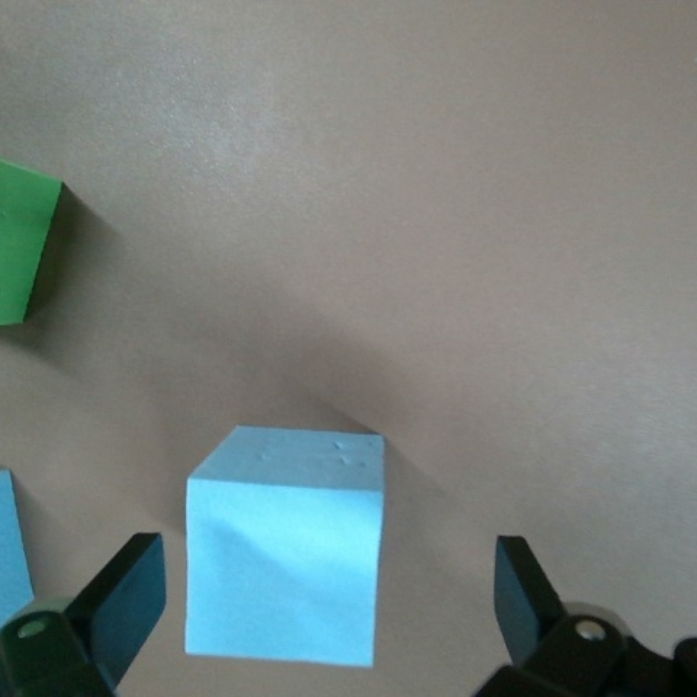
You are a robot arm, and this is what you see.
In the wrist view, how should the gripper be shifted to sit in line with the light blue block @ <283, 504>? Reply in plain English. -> The in-plane displacement between the gripper axis and the light blue block @ <283, 504> amounts to 1.4 cm to the left and 1.6 cm up.
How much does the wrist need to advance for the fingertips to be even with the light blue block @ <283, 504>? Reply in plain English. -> The axial distance from the jaws to the light blue block @ <283, 504> is 0.8 cm.
